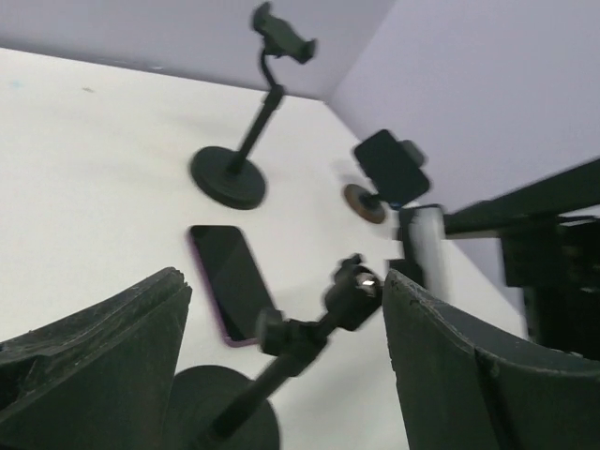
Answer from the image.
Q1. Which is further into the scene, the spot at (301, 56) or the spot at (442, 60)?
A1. the spot at (442, 60)

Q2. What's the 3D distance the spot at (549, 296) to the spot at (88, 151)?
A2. 465 mm

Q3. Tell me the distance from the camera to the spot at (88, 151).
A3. 460 mm

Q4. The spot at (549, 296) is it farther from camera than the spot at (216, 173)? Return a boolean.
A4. false

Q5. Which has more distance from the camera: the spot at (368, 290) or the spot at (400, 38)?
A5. the spot at (400, 38)

